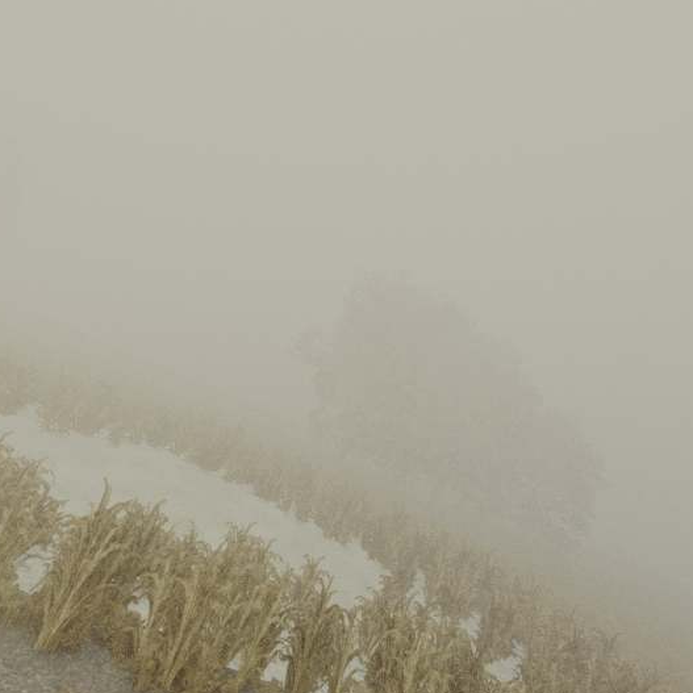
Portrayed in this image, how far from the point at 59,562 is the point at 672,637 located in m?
30.2

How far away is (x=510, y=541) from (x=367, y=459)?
19.6m

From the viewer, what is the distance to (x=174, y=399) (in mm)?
33281

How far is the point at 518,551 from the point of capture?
3151 cm

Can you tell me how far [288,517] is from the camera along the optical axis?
19114 mm

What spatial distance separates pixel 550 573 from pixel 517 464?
31.5ft

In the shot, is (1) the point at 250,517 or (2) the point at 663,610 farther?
(2) the point at 663,610

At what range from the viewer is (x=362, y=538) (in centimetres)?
1827

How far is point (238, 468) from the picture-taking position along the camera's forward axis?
19.6 m

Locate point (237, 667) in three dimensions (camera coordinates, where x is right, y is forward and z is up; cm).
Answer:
(-215, 846, -624)

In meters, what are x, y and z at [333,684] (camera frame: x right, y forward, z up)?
(-0.26, 7.94, -6.07)

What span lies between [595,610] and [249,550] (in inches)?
831

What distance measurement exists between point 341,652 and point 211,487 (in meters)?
12.4

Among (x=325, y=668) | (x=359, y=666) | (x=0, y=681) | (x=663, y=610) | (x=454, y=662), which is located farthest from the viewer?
(x=663, y=610)

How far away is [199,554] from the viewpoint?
31.7 ft

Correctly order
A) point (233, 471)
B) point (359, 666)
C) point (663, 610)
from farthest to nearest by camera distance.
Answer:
point (663, 610) → point (233, 471) → point (359, 666)

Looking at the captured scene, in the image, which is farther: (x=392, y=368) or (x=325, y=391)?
(x=325, y=391)

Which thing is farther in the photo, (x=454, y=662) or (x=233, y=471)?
(x=233, y=471)

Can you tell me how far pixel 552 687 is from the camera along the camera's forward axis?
967cm
